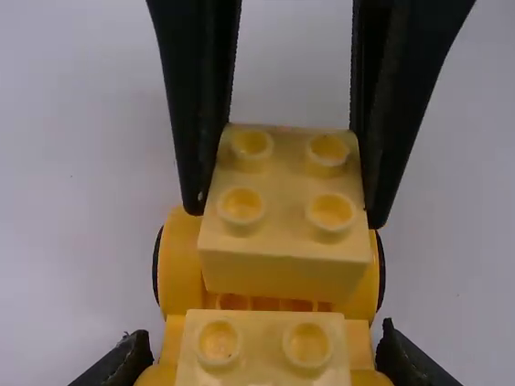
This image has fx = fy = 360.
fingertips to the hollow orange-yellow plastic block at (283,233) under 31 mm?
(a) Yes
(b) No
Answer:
(b)
